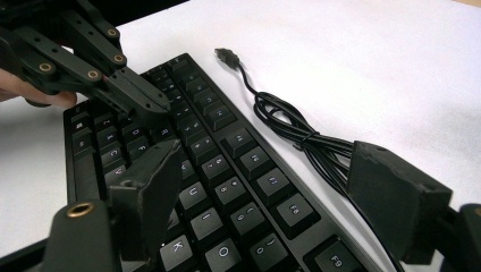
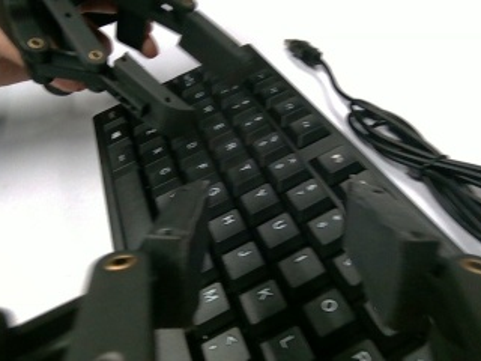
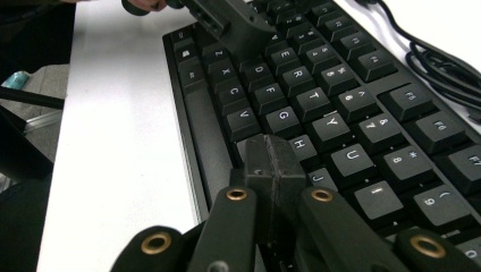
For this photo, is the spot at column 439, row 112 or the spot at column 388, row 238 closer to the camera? It's the spot at column 388, row 238.
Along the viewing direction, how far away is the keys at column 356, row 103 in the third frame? 122 millimetres or so.
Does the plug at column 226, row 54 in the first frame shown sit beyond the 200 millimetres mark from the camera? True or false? true
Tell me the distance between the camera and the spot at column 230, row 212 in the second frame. That's 150 millimetres.
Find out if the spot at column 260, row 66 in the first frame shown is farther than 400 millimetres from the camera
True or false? false
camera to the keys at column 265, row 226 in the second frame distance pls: 141 millimetres or so.
